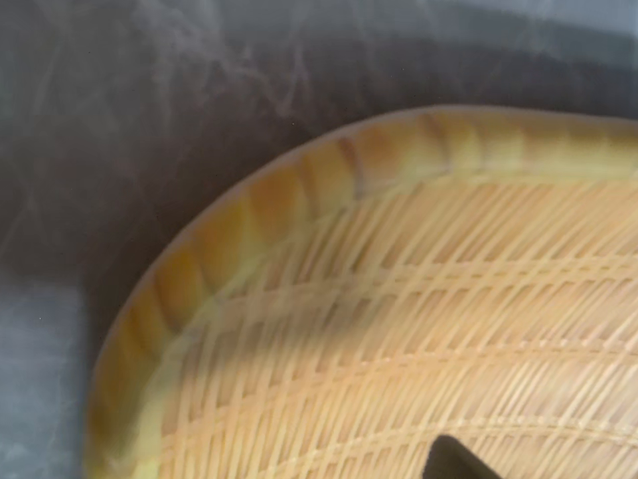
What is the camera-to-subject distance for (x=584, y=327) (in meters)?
0.155

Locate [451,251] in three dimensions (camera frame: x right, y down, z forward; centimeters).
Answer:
(2.8, 0.2, 11.1)

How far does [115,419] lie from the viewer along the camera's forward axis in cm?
7.9

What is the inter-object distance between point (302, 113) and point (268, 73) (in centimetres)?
1.1

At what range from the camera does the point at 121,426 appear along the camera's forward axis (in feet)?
0.262

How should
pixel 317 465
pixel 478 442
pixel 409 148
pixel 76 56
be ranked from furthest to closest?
1. pixel 478 442
2. pixel 317 465
3. pixel 409 148
4. pixel 76 56

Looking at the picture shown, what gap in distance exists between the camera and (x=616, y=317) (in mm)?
158

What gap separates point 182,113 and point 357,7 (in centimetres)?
3.6

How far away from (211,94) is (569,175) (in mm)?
75

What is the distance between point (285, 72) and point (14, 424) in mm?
95

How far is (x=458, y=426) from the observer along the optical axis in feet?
0.497

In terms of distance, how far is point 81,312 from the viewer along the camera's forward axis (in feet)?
0.285

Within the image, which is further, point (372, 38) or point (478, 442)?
point (478, 442)

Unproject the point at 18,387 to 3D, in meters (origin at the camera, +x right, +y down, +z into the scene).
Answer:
(-0.066, 0.031, 0.089)

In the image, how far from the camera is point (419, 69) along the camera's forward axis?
0.312 ft

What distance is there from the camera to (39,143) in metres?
0.067

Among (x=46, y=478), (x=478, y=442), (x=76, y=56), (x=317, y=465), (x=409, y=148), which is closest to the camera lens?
(x=76, y=56)

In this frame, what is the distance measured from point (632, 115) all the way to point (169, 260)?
12.1cm

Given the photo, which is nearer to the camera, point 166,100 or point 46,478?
point 166,100

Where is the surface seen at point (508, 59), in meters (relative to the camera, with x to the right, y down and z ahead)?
(0.038, -0.036, 0.104)

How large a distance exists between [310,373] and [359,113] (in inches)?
2.29

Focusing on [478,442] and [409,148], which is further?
[478,442]

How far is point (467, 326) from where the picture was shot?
0.427 ft
